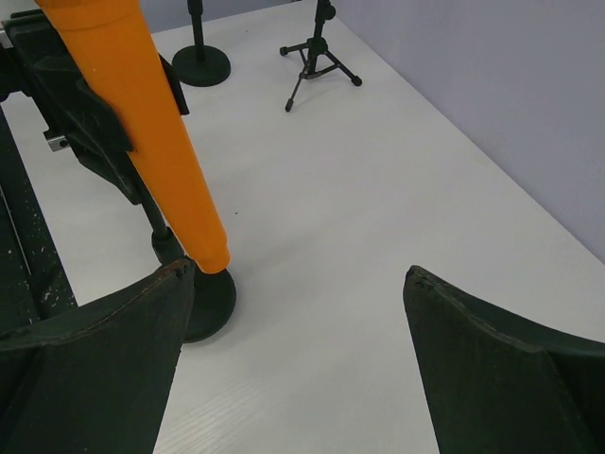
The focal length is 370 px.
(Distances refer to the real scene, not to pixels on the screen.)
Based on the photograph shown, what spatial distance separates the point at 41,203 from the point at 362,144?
1.667 feet

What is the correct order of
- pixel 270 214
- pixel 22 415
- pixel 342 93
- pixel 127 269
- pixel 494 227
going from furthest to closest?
1. pixel 342 93
2. pixel 494 227
3. pixel 270 214
4. pixel 127 269
5. pixel 22 415

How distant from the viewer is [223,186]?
1.876 feet

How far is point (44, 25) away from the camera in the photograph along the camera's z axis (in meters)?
0.23

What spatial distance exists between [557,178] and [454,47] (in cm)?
28.6

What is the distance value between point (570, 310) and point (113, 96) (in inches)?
24.78

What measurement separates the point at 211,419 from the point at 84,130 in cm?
32.4

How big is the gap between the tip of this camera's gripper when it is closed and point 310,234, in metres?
0.40

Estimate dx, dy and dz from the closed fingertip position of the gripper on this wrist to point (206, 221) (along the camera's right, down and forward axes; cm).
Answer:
(-5.8, -2.1, 8.3)

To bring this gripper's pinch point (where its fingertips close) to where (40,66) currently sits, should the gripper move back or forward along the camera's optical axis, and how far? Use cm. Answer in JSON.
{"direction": "forward", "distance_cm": 4.0}

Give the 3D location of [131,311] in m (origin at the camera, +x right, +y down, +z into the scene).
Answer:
(-0.045, 0.022, 0.097)

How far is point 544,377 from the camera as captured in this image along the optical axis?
0.204ft

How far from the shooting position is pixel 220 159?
0.60m

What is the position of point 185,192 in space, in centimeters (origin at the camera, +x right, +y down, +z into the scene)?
(-6.7, -1.9, 21.0)

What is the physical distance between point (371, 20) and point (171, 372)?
2.767 feet

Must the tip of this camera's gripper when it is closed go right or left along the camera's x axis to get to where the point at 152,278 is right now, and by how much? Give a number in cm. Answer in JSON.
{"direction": "left", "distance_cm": 4.7}

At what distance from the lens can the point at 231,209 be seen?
0.55 meters

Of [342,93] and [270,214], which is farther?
[342,93]

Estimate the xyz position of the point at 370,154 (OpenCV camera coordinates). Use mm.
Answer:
(115, -126, 647)

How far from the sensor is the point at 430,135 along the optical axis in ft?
2.27

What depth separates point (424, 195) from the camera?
0.61 meters

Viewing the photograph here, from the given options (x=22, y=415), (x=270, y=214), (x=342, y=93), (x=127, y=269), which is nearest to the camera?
(x=22, y=415)

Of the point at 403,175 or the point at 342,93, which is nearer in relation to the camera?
the point at 403,175

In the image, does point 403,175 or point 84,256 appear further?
point 403,175

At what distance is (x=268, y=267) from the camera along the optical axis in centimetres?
51.2

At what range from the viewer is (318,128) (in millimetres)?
664

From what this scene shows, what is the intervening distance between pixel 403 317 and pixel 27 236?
520 mm
